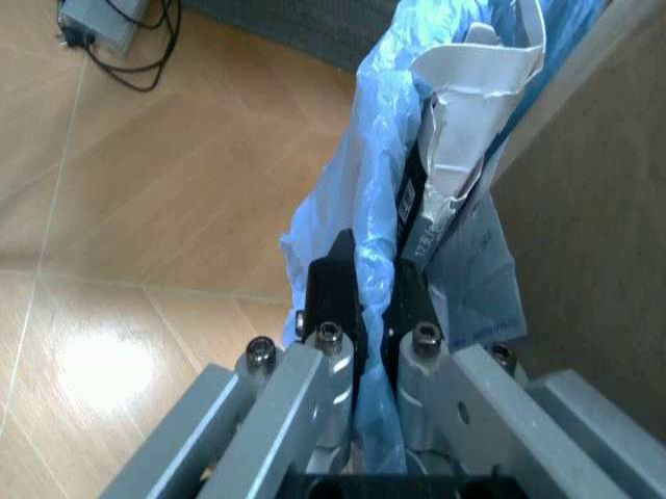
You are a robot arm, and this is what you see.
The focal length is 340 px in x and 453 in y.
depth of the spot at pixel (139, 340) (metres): 0.771
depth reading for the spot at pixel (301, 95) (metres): 1.067
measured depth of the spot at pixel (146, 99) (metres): 0.895
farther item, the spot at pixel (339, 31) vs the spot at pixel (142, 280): spot at pixel (339, 31)
